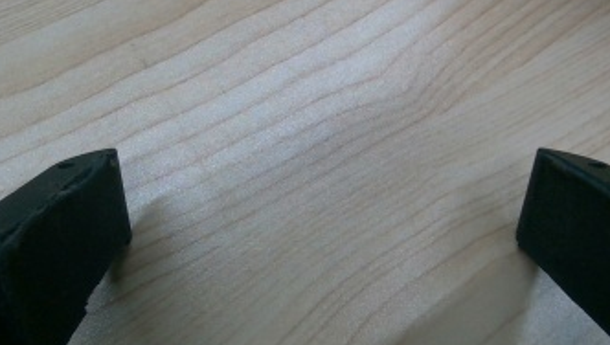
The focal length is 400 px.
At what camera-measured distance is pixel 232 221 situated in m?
0.10

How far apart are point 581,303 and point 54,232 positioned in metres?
0.09

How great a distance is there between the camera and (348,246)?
98 mm

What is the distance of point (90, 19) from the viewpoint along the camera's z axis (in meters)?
0.12

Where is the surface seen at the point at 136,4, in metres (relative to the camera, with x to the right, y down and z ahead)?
(-0.052, -0.052, 0.121)

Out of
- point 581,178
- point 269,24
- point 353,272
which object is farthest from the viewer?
point 269,24

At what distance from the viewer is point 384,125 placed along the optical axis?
0.11 m

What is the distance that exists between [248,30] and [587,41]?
0.358 feet

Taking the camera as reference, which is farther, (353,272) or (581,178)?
(353,272)

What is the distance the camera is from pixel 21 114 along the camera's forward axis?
0.10 meters

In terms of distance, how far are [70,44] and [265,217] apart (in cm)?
7.8

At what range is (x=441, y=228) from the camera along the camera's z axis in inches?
4.03

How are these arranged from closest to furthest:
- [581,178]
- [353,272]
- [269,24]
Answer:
[581,178] → [353,272] → [269,24]

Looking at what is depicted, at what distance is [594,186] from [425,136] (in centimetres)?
4.9

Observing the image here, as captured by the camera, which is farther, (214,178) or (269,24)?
(269,24)

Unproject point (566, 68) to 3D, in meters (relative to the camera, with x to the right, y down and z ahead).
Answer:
(0.082, -0.033, 0.126)

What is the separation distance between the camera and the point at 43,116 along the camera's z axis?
104 mm

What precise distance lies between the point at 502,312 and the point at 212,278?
6.9 cm

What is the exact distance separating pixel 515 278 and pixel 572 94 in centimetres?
6.2

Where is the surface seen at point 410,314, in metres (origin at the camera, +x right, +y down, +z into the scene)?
(0.025, 0.034, 0.094)

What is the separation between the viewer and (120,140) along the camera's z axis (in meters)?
0.10

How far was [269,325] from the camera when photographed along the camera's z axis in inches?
3.51

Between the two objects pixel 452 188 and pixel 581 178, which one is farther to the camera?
pixel 452 188
